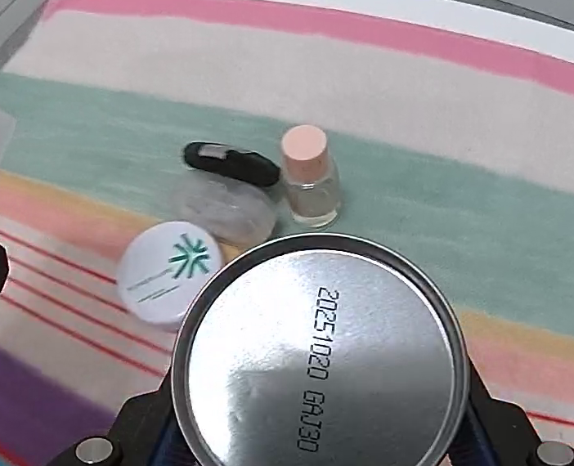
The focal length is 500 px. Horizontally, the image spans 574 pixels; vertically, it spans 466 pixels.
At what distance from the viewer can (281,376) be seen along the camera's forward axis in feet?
0.297

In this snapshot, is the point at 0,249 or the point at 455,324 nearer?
the point at 455,324

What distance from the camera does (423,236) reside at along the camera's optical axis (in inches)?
10.05

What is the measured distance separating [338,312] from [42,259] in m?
0.244

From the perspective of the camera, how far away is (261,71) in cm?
32.6

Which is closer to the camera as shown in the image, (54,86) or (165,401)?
(165,401)

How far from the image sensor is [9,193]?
30.9 centimetres

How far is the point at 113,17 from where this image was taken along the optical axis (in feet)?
1.258

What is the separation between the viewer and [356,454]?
3.25 inches

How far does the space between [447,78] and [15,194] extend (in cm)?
29.8

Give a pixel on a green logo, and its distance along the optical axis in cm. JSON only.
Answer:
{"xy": [190, 257], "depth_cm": 25.0}

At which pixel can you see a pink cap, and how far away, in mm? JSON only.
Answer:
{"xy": [309, 176], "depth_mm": 228}

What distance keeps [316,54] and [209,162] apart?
0.134 m

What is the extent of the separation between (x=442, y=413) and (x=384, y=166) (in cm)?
20.9

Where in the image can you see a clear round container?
(227, 209)

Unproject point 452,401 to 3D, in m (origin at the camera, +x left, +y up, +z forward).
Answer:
(-0.029, -0.030, 0.084)

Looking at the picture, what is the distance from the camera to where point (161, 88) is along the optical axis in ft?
1.088

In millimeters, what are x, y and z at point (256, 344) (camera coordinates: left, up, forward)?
(6, -21, 93)

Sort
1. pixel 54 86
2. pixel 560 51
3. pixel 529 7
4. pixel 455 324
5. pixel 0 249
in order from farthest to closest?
pixel 529 7 → pixel 54 86 → pixel 560 51 → pixel 0 249 → pixel 455 324

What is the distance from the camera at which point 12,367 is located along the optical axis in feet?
0.821
